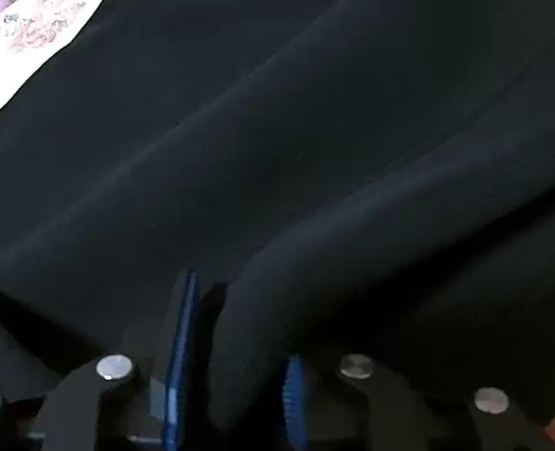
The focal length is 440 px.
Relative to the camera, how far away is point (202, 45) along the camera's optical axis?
192 mm

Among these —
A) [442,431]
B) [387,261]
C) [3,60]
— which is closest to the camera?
[442,431]

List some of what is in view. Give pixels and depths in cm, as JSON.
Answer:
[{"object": "pants", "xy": [310, 105], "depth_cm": 14.2}]

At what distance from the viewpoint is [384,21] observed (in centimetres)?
14.4

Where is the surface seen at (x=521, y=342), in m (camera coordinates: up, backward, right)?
(-0.034, -0.108, 0.069)

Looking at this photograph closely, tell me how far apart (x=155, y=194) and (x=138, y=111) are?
0.06 meters

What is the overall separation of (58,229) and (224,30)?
0.12 m

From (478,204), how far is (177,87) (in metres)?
0.14

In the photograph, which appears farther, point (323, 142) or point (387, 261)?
point (323, 142)

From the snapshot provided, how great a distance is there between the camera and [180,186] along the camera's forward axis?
0.14 meters

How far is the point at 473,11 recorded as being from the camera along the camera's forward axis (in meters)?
0.15

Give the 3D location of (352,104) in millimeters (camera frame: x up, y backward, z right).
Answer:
(40, -142, 26)

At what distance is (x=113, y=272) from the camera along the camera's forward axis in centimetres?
14.2

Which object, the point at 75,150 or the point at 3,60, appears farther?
the point at 3,60

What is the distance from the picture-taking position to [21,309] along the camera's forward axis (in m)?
0.14

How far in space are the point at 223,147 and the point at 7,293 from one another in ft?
0.33

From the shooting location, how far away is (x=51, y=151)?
7.38 inches

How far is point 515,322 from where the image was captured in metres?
0.11
